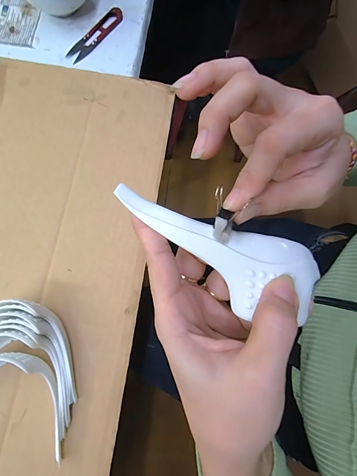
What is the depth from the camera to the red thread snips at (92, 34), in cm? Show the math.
Edges: (69, 58), (119, 8)
Actual size across the line of sight ~ 11.1 cm
Apparent size = sqrt((119 - 69)**2 + (58 - 8)**2) = 71 px
Focal length ~ 280 px
Distance from the camera = focal length * actual size / apparent size = 280 * 11.1 / 71 = 43.8 cm
